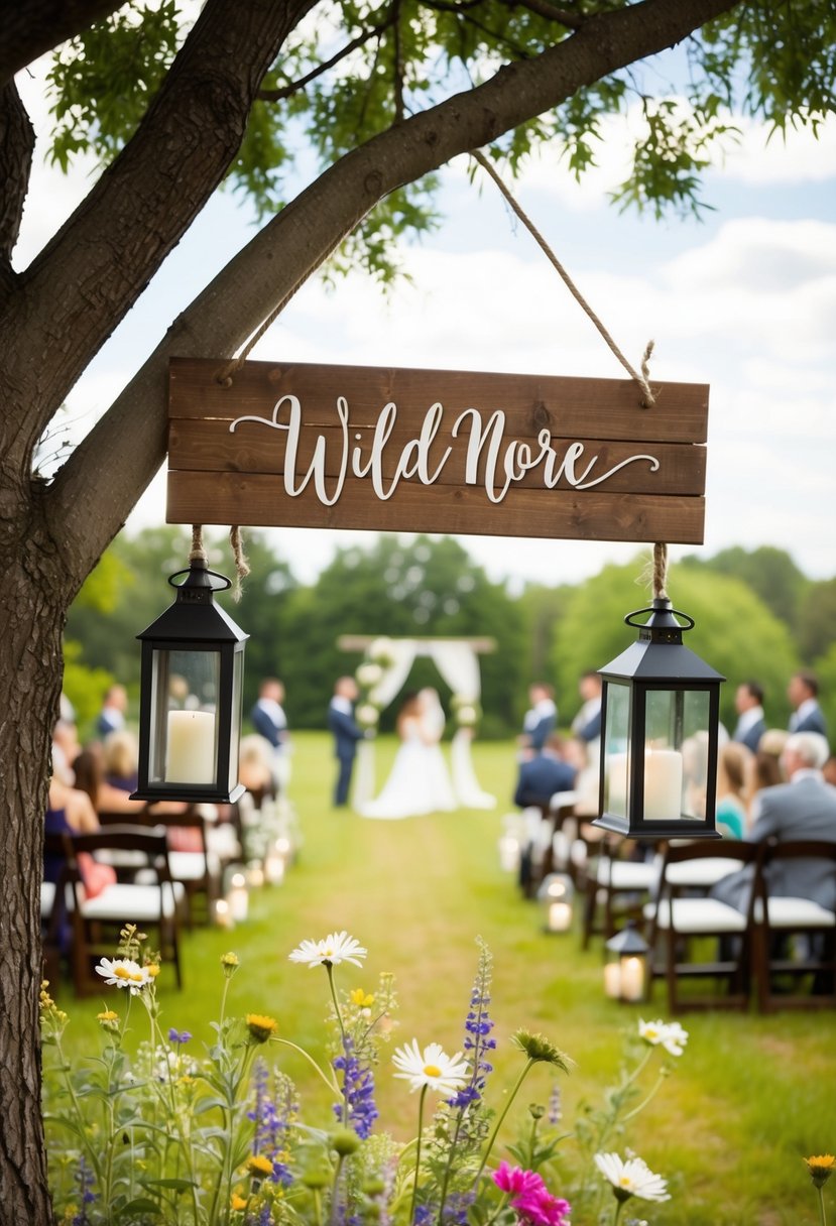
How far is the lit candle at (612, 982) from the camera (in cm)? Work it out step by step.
Opposite edges: (614, 960), (614, 1000)
Physical size ≈ 22.8 cm
Size in the image = 1000 - 960 = 40 px
Focal length ≈ 1100 px
Depth = focal length * physical size / size in the image = 1100 * 22.8 / 40 = 627.0 cm
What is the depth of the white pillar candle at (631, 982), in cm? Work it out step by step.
Opposite edges: (633, 955), (634, 1003)
Physical size ≈ 27.2 cm
Size in the image = sqrt((634 - 633)^2 + (1003 - 955)^2) = 48 px
Depth = focal length * physical size / size in the image = 1100 * 27.2 / 48 = 623.3 cm
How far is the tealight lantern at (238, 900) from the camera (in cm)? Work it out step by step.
Opposite edges: (238, 871), (238, 922)
Physical size ≈ 38.3 cm
Size in the image = 922 - 871 = 51 px
Depth = focal length * physical size / size in the image = 1100 * 38.3 / 51 = 826.1 cm
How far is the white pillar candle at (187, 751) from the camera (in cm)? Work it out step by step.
Opposite edges: (190, 710), (190, 784)
Physical size ≈ 15.7 cm
Size in the image = 784 - 710 = 74 px
Depth = focal length * physical size / size in the image = 1100 * 15.7 / 74 = 233.4 cm
